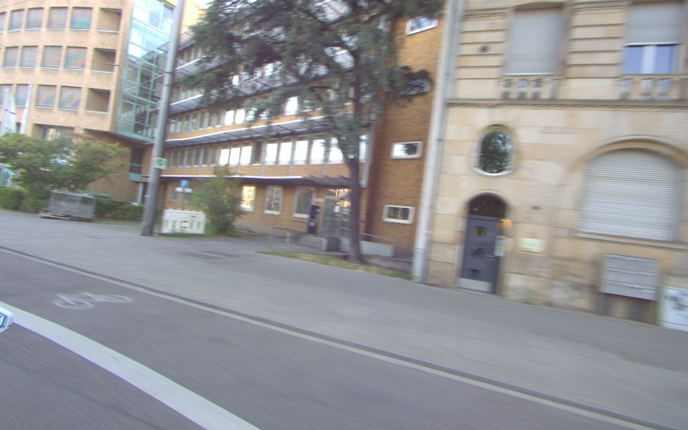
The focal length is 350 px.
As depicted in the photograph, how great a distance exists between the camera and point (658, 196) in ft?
31.0

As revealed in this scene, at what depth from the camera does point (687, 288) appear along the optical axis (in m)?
8.87

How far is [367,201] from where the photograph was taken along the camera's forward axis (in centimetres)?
1806

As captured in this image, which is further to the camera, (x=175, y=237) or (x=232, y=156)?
(x=232, y=156)

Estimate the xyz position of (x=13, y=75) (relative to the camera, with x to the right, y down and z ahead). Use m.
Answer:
(-31.41, -13.51, 33.38)

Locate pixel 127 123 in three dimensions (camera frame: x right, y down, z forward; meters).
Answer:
(-22.61, -10.03, 36.58)

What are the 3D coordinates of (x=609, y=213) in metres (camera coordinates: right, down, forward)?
(7.27, -0.30, 9.74)

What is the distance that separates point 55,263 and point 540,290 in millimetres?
11528

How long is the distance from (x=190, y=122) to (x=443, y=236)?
28.9 metres

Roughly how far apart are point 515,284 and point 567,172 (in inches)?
131

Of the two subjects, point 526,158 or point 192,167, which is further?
point 192,167

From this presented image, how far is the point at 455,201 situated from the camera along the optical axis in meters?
10.6

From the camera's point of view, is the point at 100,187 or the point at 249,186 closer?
the point at 249,186

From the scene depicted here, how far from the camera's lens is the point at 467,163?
10549 millimetres

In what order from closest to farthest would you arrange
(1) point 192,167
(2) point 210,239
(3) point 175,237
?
(3) point 175,237 → (2) point 210,239 → (1) point 192,167

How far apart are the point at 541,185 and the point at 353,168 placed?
6384mm

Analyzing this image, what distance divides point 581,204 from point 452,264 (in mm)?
3902

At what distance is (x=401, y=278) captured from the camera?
11401 mm

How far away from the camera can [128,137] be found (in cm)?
3465

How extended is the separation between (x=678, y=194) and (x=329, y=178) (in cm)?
1460

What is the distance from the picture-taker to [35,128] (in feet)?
107

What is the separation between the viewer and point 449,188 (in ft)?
35.0

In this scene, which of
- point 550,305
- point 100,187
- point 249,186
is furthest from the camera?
point 100,187
